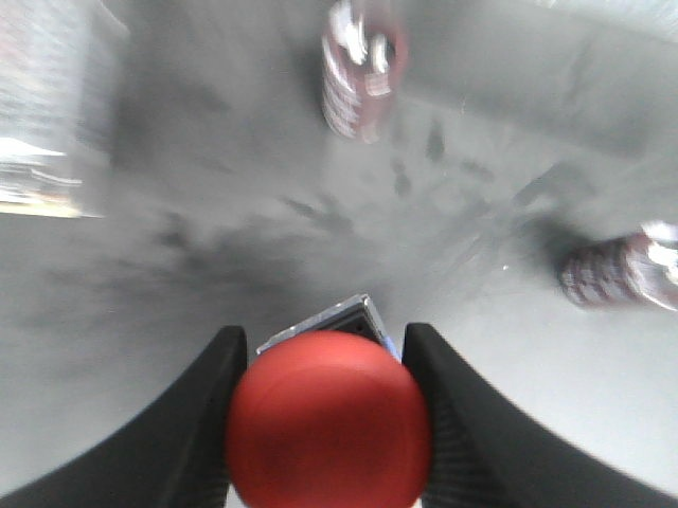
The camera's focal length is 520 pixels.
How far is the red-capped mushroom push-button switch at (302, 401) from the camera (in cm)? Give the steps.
Physical size ≈ 3.5 cm
Edges: (231, 401), (424, 401)
Size in pixels = 424 - 231 = 193 px
Depth = focal length * physical size / size in pixels = 520 * 3.5 / 193 = 9.4 cm
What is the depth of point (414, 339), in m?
0.11
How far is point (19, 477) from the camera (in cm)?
21.3
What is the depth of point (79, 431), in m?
0.22
